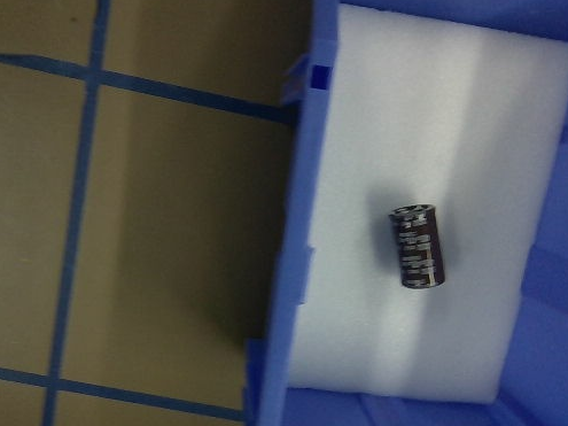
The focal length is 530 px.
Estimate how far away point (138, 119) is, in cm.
36.1
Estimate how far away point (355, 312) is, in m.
0.391
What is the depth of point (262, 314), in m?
0.399
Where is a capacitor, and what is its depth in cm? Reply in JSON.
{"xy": [413, 222], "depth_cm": 36.6}
